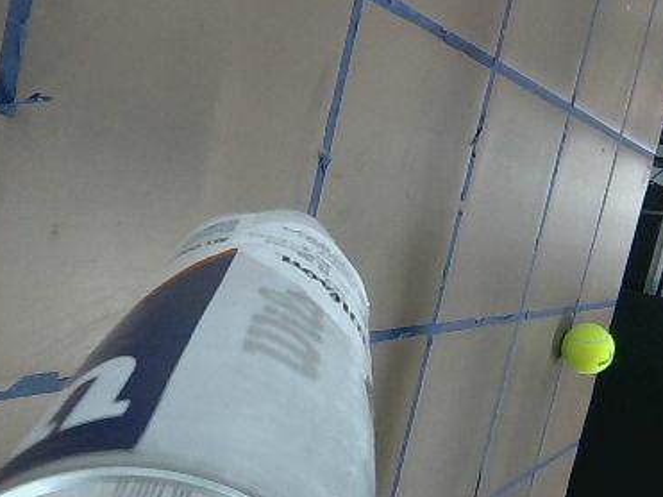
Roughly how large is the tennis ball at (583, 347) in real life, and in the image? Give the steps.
True span ≈ 6.5 cm
Opposite edges: (562, 347), (613, 347)
Span in the image = 613 − 562 = 51 px
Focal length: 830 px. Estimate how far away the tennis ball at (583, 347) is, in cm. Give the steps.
Distance = focal length × true span / span in the image = 830 × 6.5 / 51 = 105.8 cm
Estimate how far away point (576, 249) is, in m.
1.059
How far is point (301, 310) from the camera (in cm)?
19.4
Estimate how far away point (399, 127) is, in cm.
60.1
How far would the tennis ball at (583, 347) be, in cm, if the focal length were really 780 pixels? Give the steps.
Distance = focal length × true span / span in the image = 780 × 6.5 / 51 = 99.4 cm
